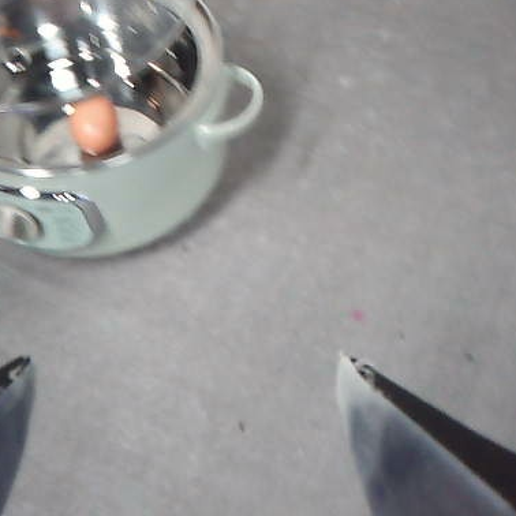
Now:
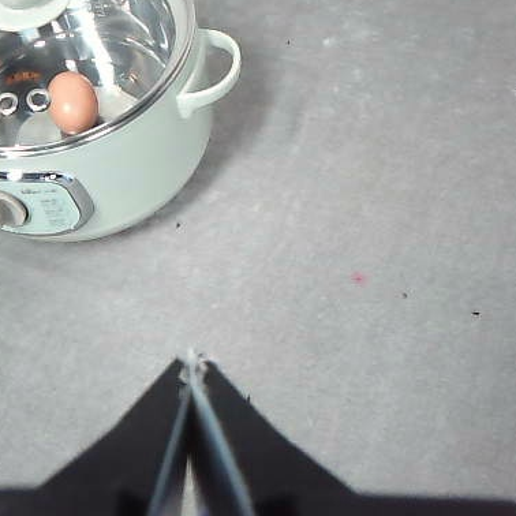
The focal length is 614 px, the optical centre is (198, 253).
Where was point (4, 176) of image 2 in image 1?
[22, 193]
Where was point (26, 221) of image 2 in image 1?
[39, 237]
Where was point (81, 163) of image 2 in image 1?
[98, 186]
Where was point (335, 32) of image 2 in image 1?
[353, 72]
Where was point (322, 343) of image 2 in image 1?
[319, 377]
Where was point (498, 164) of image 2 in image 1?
[502, 214]
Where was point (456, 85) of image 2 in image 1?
[466, 133]
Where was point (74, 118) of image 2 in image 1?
[94, 138]
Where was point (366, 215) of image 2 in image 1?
[370, 254]
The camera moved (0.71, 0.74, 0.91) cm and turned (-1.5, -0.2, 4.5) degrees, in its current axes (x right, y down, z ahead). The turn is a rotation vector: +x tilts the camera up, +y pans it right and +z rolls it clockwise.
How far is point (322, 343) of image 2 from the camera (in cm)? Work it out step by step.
In image 1: (319, 377)
Lens distortion: small
With the camera's turn undone = (319, 377) rotated by (1.5, 0.2, -4.5) degrees = (329, 351)
Disparity in y = 351 - 343 = 8 px, too small to triangulate
Depth by eye ≈ 46.8 cm
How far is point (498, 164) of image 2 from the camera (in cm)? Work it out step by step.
In image 1: (502, 214)
Lens distortion: small
With the camera's turn undone = (502, 214) rotated by (1.5, 0.2, -4.5) degrees = (501, 174)
Disparity in y = 174 - 164 = 10 px
Pixels from centre = 174 - 253 = -79 px
Depth = (focal length * move down - pixels from centre * move ahead) / disparity = (614 * 0.74 - (-79) * 0.91) / 10 = (454.36 - (-71.89)) / 10 = 526.25 / 10 = 52.6 cm
